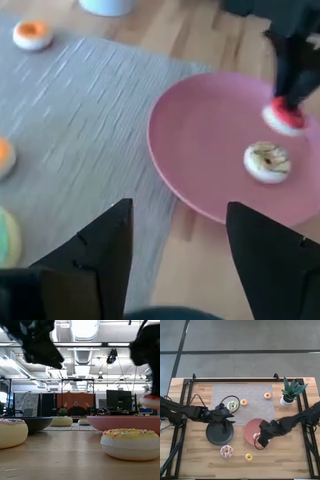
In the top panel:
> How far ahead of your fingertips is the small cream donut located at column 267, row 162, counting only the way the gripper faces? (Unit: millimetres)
179 millimetres
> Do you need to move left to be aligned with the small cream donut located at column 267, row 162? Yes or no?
no
